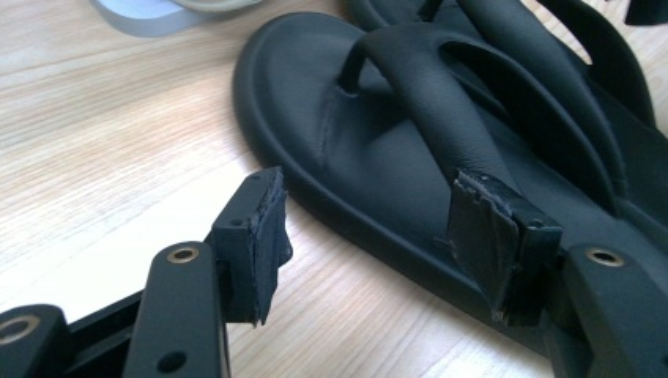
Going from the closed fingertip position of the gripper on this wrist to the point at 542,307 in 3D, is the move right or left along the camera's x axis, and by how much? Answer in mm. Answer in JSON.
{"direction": "right", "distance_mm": 36}

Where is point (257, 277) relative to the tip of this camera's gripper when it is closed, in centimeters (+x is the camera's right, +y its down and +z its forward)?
(-2.7, 1.8, -3.6)

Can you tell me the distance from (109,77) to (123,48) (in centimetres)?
2.0

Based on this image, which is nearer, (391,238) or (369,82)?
(391,238)

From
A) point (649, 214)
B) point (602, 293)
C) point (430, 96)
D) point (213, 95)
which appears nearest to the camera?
point (602, 293)

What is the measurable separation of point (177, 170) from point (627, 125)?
0.28 metres

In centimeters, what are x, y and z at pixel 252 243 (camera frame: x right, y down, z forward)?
(-1.7, 1.2, 7.3)

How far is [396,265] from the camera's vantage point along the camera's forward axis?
16.4 centimetres

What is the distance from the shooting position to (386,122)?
183 mm

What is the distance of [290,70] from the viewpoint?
18.3 centimetres

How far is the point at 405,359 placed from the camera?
154mm

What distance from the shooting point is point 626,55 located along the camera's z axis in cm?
21.7

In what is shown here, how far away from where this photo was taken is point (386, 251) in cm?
16.2

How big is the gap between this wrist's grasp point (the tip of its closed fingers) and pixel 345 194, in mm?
50

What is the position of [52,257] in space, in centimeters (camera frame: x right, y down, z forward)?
(-11.0, 2.7, 13.3)

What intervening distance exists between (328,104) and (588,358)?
148mm

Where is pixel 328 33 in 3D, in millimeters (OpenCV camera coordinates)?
(-3, -90, 198)

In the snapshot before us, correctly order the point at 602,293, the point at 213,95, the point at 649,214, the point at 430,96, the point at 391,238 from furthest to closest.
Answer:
the point at 649,214 → the point at 213,95 → the point at 391,238 → the point at 430,96 → the point at 602,293

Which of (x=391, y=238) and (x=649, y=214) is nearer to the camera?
(x=391, y=238)

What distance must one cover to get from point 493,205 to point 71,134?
0.17 meters

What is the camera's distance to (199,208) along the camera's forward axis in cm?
15.5

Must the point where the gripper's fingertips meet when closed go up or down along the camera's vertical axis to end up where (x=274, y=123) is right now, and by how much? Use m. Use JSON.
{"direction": "up", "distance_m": 0.034}

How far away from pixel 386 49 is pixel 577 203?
148mm

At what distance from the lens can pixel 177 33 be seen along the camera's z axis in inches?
7.45

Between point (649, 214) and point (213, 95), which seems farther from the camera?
point (649, 214)

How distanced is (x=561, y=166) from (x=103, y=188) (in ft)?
0.80

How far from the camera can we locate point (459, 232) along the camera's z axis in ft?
0.32
